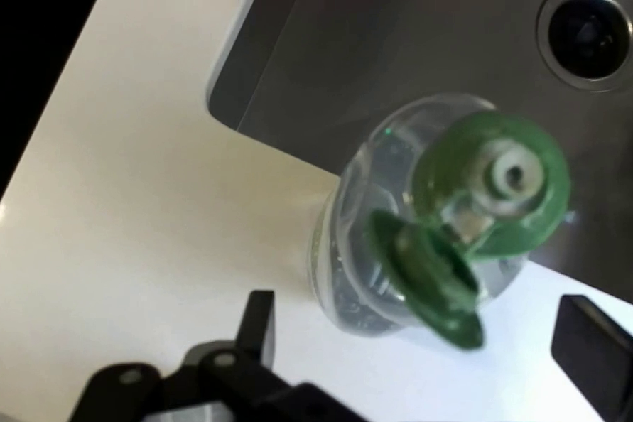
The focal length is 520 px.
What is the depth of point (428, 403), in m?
0.323
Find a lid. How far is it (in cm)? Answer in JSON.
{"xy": [429, 273], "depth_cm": 7.8}
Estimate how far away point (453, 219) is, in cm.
10.0
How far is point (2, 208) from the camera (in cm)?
30.9
